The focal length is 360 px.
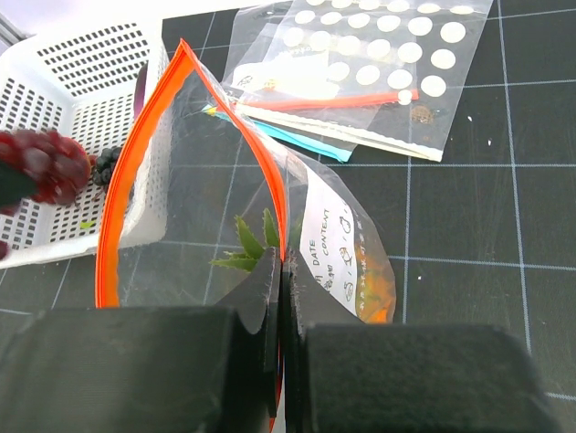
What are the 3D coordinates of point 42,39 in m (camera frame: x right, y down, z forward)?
(-0.353, -0.254, 0.510)

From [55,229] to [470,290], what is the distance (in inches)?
20.50

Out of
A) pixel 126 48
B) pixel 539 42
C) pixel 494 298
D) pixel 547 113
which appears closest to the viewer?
pixel 494 298

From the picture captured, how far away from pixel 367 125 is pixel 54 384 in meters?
0.434

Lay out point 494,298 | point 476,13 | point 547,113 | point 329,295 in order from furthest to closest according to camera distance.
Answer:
point 476,13 → point 547,113 → point 494,298 → point 329,295

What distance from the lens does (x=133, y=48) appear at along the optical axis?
0.527 m

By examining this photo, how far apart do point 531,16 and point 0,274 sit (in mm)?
772

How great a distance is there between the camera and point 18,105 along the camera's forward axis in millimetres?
510

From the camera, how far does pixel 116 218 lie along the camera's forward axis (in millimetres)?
135

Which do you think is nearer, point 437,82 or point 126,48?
point 437,82

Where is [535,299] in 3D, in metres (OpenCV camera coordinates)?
(0.223, 0.074, 0.318)

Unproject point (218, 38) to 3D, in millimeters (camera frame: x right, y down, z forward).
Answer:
(-111, -284, 568)

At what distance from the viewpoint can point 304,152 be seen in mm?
441

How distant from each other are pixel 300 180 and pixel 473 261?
11.77 inches

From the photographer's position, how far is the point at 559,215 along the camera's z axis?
1.115 ft

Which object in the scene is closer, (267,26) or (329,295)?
(329,295)

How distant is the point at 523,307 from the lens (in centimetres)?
31.8

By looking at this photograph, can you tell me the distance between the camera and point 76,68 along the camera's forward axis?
0.545 m

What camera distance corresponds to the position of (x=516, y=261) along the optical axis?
0.334 m

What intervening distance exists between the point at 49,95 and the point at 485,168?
0.625 metres

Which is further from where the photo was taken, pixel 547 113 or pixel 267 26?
pixel 267 26

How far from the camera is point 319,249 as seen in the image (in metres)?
0.108

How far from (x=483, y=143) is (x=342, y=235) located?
341 mm
